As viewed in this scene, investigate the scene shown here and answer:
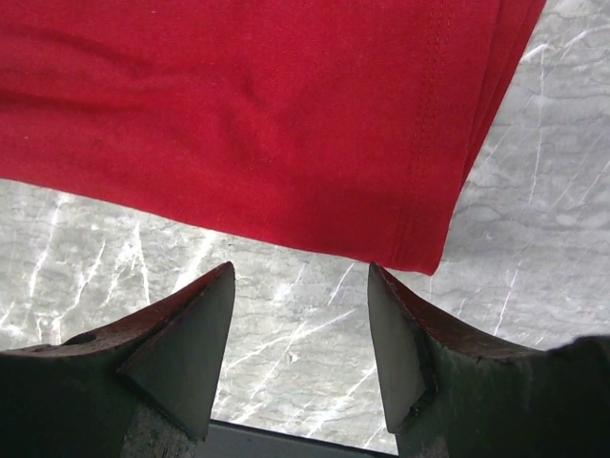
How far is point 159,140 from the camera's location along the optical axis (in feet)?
0.582

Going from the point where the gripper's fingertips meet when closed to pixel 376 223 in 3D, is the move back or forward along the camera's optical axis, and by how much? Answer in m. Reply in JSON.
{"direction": "forward", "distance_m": 0.038}

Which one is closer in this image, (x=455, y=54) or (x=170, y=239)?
(x=455, y=54)

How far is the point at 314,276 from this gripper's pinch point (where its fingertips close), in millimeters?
61

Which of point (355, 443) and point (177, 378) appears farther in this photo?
point (355, 443)

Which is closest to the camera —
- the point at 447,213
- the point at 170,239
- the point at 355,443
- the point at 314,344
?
the point at 447,213

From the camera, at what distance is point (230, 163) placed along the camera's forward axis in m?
0.179

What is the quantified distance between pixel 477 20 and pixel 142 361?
166mm

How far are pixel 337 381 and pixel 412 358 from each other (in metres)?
0.176

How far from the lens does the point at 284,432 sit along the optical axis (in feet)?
0.876

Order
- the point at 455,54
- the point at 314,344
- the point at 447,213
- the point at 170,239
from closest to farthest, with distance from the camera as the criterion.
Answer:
the point at 455,54 < the point at 447,213 < the point at 170,239 < the point at 314,344

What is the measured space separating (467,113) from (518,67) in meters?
0.027

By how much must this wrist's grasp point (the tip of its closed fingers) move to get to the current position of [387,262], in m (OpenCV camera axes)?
(0.044, 0.000, 0.047)

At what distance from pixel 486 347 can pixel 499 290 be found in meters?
0.149

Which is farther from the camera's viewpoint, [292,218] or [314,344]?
[314,344]

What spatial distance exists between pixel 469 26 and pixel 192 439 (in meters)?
0.175

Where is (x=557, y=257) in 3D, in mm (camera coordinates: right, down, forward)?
(125, 15, 190)

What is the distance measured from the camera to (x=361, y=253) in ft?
0.643

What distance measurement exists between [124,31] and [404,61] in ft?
0.401

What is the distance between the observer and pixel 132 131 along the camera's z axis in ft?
0.582

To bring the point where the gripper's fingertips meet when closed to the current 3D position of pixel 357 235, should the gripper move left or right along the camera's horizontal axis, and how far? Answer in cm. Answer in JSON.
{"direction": "right", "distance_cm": 2.8}

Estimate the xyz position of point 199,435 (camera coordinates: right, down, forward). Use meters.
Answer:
(-0.032, 0.060, 0.106)

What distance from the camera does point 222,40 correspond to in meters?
0.160

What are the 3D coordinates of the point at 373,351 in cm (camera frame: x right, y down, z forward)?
(3.7, 7.6, 22.8)

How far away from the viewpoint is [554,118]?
0.163 metres

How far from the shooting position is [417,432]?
78 millimetres

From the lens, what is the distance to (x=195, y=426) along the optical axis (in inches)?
4.00
